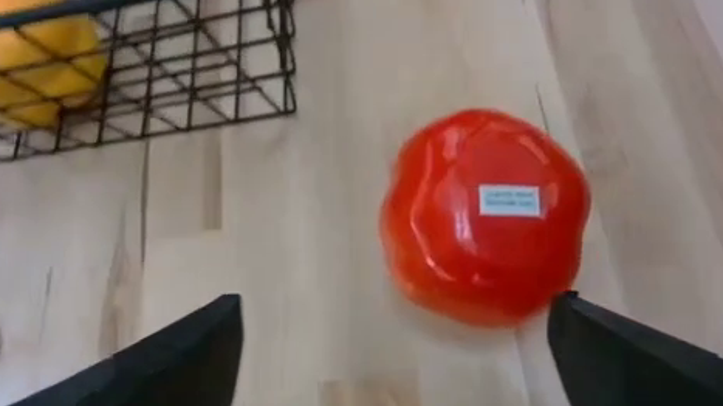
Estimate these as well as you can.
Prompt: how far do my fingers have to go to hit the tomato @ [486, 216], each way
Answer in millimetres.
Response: 34 millimetres to the right, 2 millimetres up, 60 millimetres forward

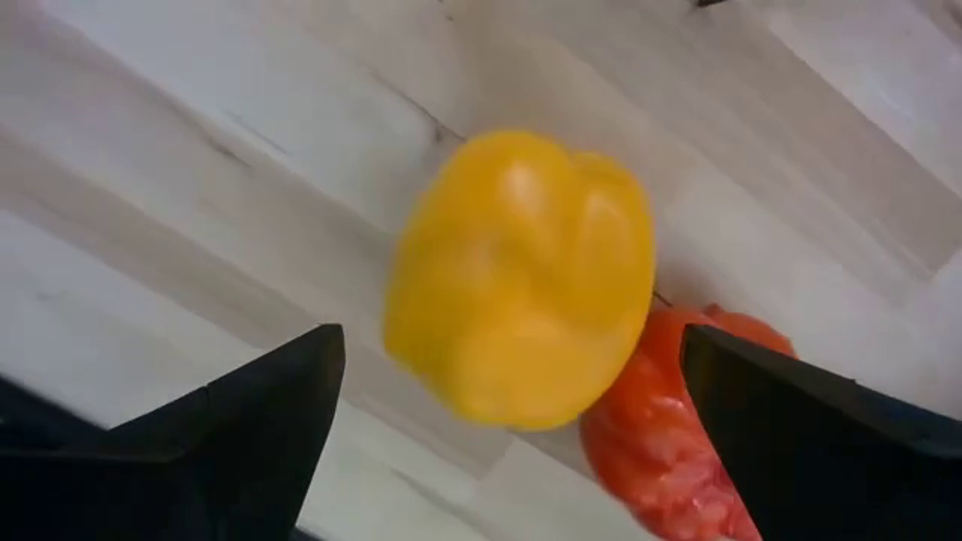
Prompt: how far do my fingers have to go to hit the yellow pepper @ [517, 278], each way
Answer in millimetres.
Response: 1 millimetre to the left, 10 millimetres up, 19 millimetres forward

